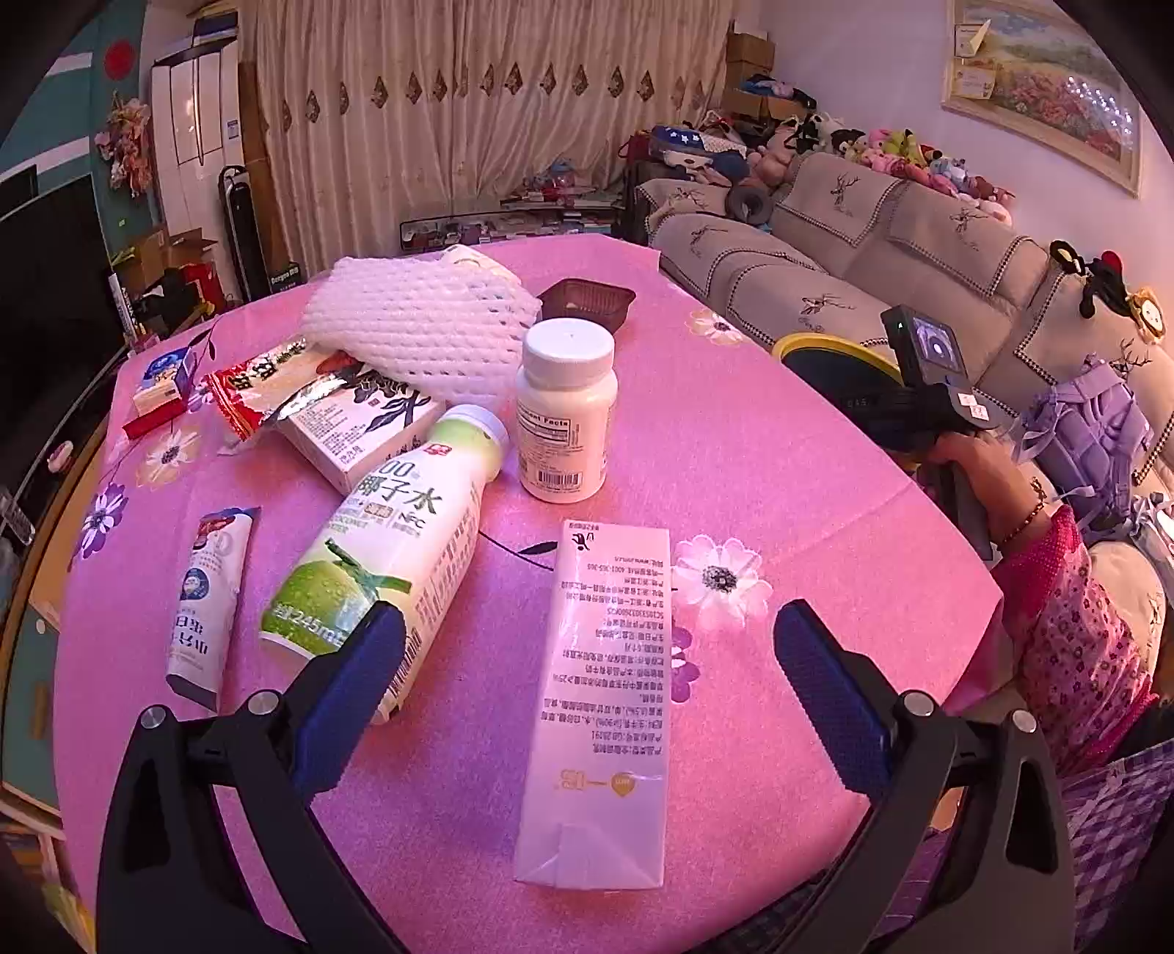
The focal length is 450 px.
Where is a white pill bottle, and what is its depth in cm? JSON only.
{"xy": [565, 410], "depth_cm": 19.1}
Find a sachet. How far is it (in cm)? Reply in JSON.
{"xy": [209, 587], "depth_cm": 15.2}
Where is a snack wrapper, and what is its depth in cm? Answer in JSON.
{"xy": [257, 382], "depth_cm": 22.5}
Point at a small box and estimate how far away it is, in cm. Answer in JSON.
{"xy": [352, 434], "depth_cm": 21.7}
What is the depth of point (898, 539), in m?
0.230
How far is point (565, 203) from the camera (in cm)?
223.6
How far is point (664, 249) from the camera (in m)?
1.843
